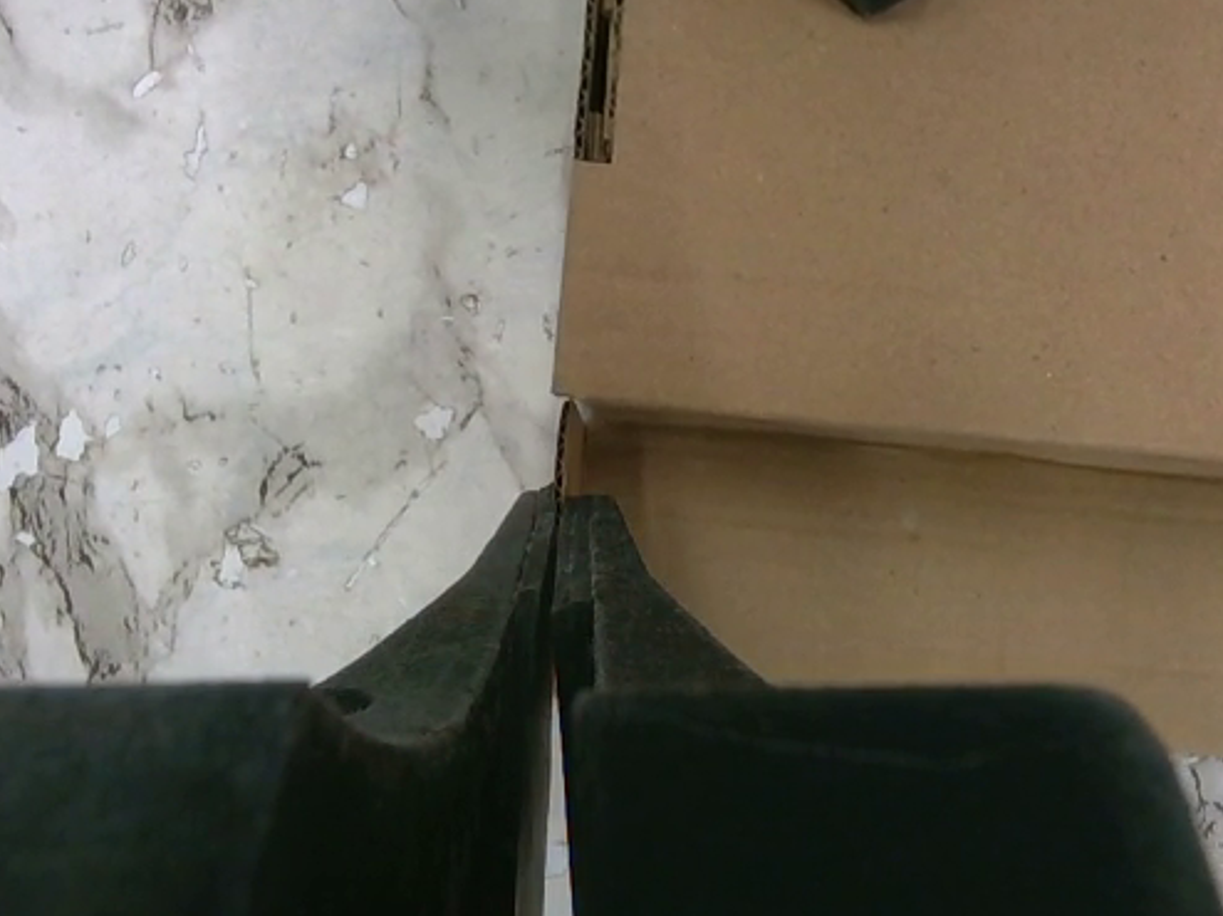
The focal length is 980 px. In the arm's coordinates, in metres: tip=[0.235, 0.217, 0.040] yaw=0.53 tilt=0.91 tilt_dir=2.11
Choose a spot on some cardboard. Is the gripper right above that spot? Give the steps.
Cardboard: at (1058, 214)
Where the gripper would land: (569, 496)
Error right in the picture ≈ 0.065 m
Error up in the picture ≈ 0.040 m
Picture right, in the arm's axes = (cos(yaw), sin(yaw)) = (cos(0.53), sin(0.53)) = (0.863, 0.506)
Picture up, in the arm's axes = (-sin(yaw), cos(yaw)) = (-0.506, 0.863)
Move = error right · picture right + error up · picture up = 0.065 · (0.863, 0.506) + 0.040 · (-0.506, 0.863) = (0.036, 0.067) m
Goal = tip + move = (0.235, 0.217) + (0.036, 0.067) = (0.271, 0.284) m
Length of the move = √(0.036² + 0.067²) = 0.076 m
Lined up (within 0.02 m)? 0.076 ≥ 0.02, so no
